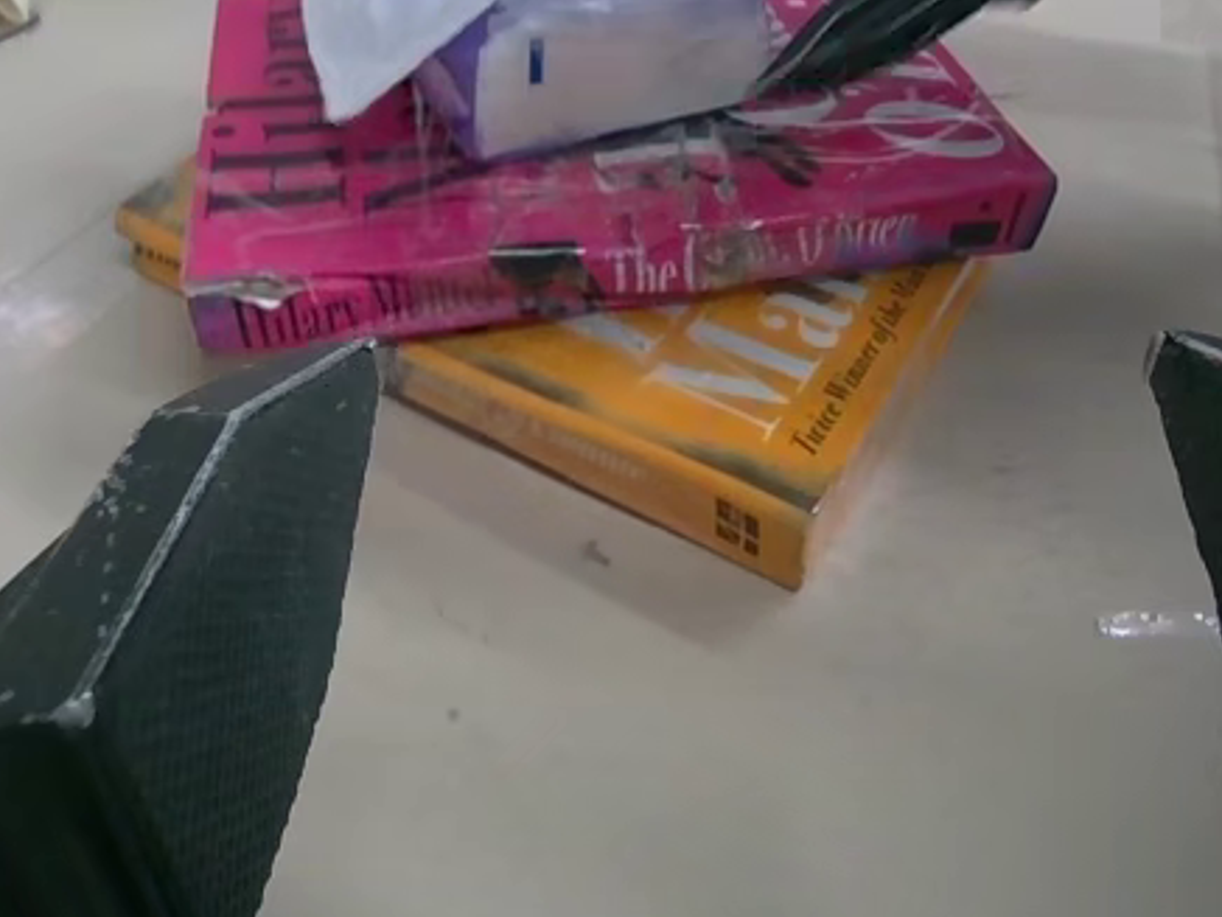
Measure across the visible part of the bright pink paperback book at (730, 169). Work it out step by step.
True span ~ 23.0 cm
Edge pixels: (197, 169), (1049, 169)
Apparent span = 1049 - 197 = 852 px
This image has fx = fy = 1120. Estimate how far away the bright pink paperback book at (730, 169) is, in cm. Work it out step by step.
Distance = focal length * true span / apparent span = 1120 * 23.0 / 852 = 30.2 cm
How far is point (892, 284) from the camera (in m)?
0.310
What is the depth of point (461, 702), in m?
0.232
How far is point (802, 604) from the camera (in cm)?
25.8
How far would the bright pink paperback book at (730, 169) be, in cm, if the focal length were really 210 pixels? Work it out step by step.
Distance = focal length * true span / apparent span = 210 * 23.0 / 852 = 5.7 cm
